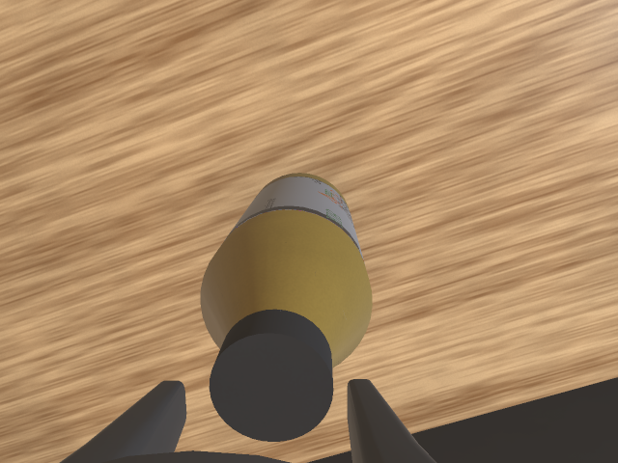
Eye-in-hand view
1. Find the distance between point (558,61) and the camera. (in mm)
241 millimetres.
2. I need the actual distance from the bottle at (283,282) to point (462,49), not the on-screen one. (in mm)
179 millimetres.
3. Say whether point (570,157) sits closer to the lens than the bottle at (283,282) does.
Nope.
